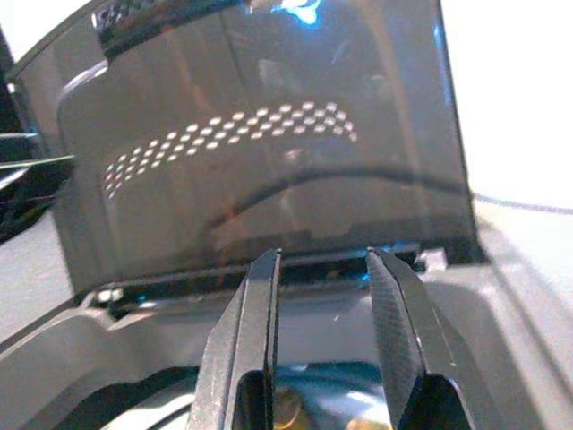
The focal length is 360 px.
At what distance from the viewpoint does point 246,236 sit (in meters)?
0.345

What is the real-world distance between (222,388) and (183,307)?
1.054ft

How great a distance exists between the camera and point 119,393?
402 millimetres

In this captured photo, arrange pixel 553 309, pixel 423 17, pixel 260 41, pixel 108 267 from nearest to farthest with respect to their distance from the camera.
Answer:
1. pixel 553 309
2. pixel 423 17
3. pixel 260 41
4. pixel 108 267

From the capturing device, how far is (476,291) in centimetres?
23.7

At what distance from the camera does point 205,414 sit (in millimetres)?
61

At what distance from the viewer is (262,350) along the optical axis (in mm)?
69

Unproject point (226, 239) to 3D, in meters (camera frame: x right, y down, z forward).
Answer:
(-0.058, 0.028, 0.354)

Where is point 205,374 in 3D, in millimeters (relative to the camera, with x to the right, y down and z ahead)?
(-15, 31, 68)

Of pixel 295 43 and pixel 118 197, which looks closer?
pixel 295 43

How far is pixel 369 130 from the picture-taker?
0.924ft

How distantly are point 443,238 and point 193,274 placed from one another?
0.769 feet

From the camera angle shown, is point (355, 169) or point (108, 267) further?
point (108, 267)

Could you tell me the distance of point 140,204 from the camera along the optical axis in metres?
0.379

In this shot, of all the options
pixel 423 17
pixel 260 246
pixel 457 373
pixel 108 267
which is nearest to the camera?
pixel 457 373

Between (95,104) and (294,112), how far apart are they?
0.211m

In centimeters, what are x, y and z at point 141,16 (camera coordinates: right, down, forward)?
(-12.6, -16.9, 31.5)

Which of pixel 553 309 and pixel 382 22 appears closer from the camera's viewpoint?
pixel 553 309

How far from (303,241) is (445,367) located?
0.258 meters

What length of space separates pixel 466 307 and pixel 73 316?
37.6 cm

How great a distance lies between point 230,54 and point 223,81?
0.023 meters

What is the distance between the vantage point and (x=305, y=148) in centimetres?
30.3

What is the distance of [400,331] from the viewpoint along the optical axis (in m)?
0.077
